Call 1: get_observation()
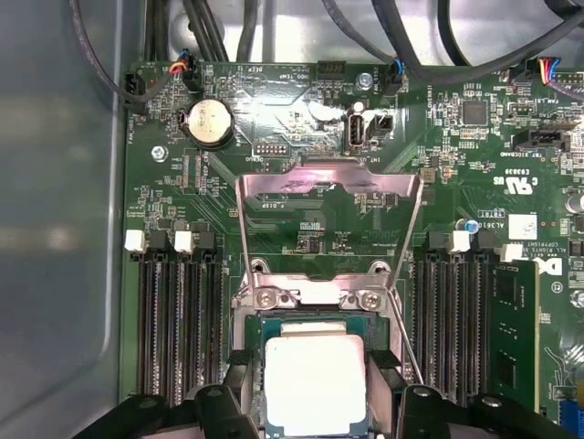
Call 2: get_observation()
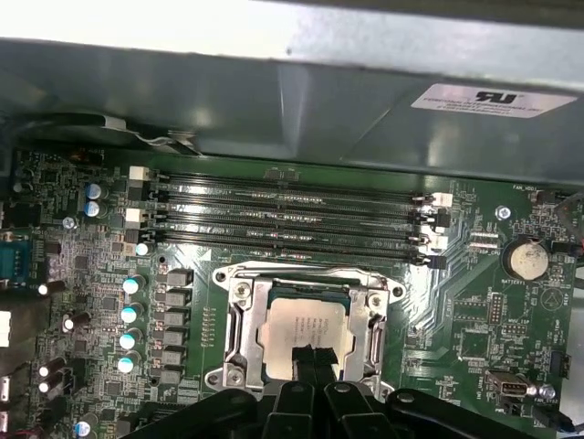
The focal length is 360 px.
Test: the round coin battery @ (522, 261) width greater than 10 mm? Yes.
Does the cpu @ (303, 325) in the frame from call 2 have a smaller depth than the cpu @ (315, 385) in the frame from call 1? No.
